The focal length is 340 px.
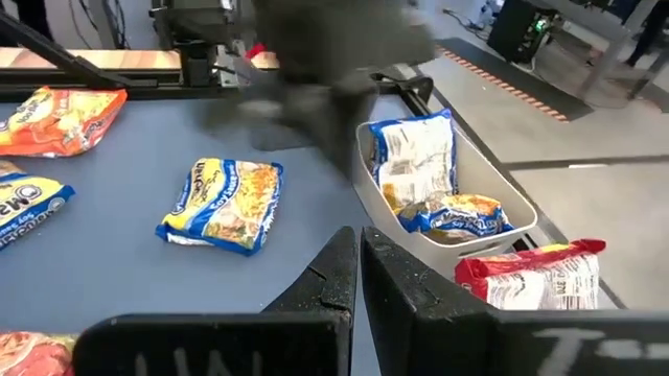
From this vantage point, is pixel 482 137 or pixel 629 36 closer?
pixel 482 137

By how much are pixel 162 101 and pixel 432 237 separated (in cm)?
46.3

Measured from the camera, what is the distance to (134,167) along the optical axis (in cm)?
42.8

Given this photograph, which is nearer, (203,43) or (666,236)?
(203,43)

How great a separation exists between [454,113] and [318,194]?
213.6cm

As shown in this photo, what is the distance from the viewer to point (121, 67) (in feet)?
1.887

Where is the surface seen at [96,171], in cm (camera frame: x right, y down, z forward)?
(-28.9, -1.6, 41.4)

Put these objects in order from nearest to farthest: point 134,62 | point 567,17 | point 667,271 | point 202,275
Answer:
point 202,275
point 134,62
point 667,271
point 567,17

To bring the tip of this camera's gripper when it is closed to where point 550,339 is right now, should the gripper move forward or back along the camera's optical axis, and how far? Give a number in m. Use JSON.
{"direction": "back", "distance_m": 0.074}

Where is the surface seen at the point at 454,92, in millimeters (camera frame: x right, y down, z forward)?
(911, -693, 2545)

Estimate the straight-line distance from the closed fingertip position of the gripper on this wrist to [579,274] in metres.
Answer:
0.225

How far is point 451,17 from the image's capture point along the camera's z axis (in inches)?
150.94

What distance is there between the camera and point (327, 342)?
1.35 inches

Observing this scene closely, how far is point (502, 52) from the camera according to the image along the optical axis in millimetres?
3160

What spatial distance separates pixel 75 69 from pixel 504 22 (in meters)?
3.507

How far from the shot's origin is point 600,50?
9.308 ft

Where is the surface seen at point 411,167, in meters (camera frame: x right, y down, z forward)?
(0.096, -0.021, 0.416)

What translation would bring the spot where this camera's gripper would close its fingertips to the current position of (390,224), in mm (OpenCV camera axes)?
(51, 23, 254)

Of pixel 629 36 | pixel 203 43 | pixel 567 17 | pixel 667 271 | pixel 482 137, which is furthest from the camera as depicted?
pixel 567 17

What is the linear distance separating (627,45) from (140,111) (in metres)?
3.504

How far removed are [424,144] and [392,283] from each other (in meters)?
0.370

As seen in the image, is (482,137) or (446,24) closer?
(482,137)

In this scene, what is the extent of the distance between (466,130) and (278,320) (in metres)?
2.354

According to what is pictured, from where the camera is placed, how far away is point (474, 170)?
416mm

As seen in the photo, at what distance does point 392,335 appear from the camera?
0.072 metres

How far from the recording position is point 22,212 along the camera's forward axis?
0.328 metres

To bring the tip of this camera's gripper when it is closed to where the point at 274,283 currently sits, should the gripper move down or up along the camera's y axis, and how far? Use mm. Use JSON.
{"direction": "down", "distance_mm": 80}
